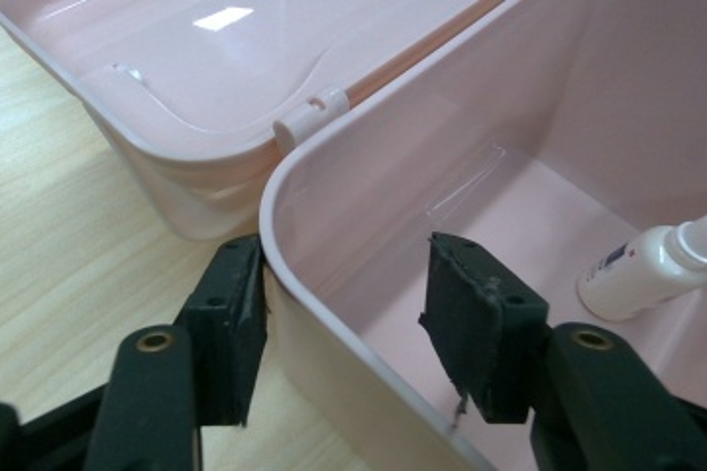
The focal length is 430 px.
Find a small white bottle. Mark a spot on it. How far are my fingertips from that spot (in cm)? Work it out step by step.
Where the fingertips would meet: pixel (352, 260), depth ≈ 11.2 cm
Small white bottle: pixel (651, 269), depth ≈ 18.6 cm
Ahead = object depth - fingertip depth = 18.6 - 11.2 = 7.4 cm
Right of the fingertips ≈ 13.9 cm
Down from the fingertips ≈ 0.9 cm
Straight-line distance = sqrt(ahead^2 + right^2 + down^2) = sqrt(7.4^2 + 13.9^2 + 0.9^2) = 15.8 cm
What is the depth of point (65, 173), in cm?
24.6
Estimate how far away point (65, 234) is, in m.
0.23
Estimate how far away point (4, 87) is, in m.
0.28
